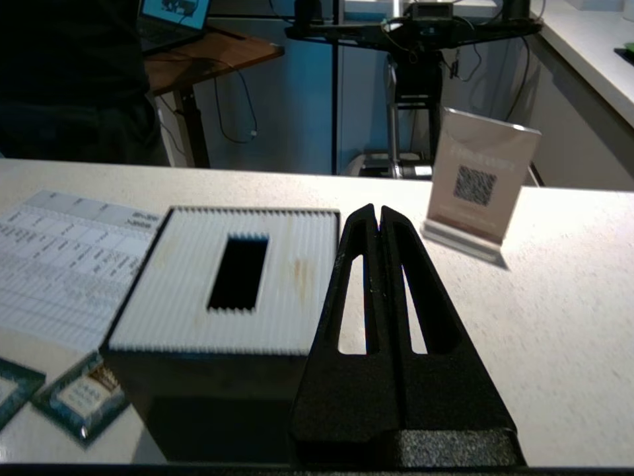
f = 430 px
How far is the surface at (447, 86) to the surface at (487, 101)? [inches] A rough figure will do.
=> 7
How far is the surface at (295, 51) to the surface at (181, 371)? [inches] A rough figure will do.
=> 64
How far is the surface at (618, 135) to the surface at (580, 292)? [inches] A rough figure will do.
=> 27
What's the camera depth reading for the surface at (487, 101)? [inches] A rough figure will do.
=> 68
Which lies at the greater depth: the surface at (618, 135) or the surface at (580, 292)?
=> surface at (618, 135)
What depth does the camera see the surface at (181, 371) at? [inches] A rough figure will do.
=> 9
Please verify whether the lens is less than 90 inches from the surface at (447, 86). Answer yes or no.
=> yes
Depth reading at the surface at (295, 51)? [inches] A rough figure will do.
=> 66
